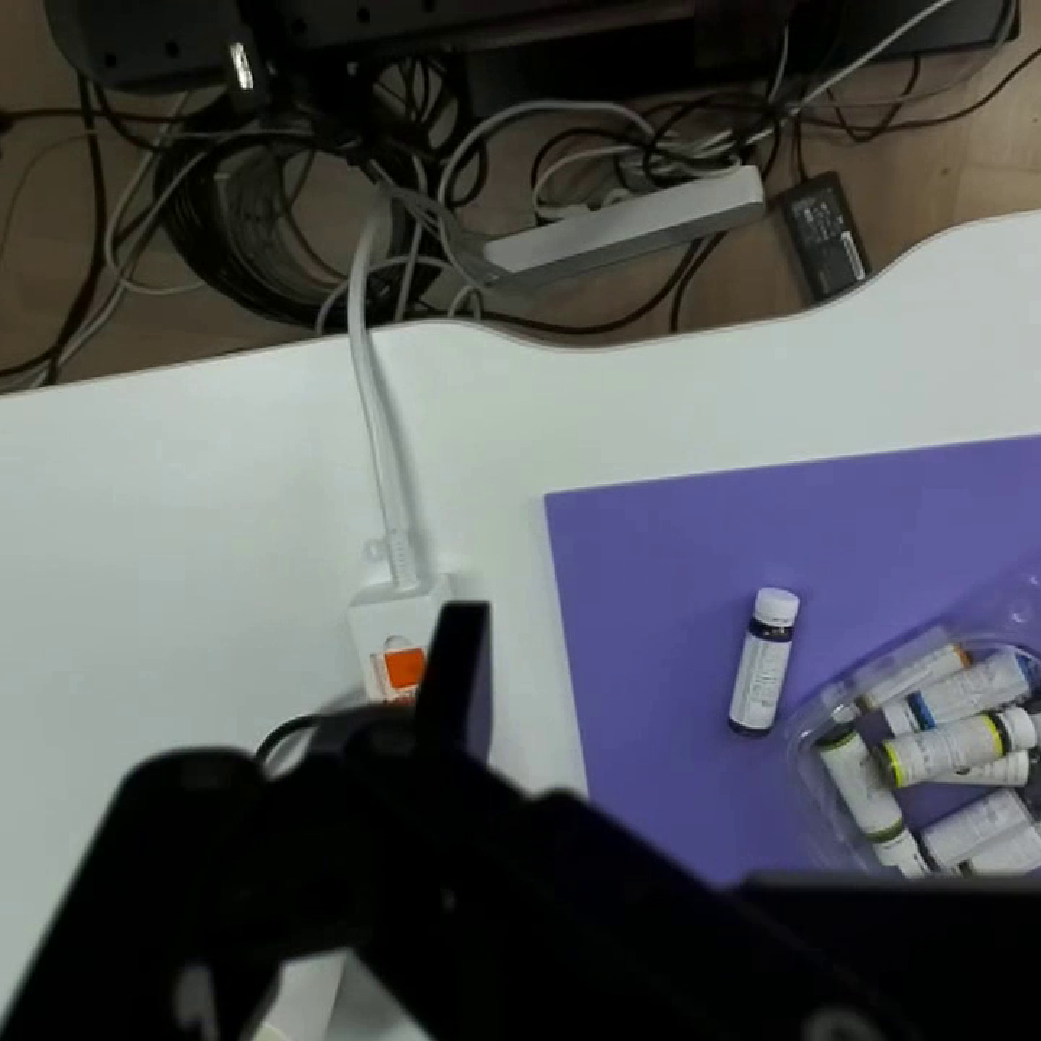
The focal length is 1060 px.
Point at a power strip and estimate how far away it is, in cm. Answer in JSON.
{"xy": [542, 255], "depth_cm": 122.4}
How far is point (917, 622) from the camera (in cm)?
56.7
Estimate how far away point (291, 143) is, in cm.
128.3
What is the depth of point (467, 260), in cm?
125.0
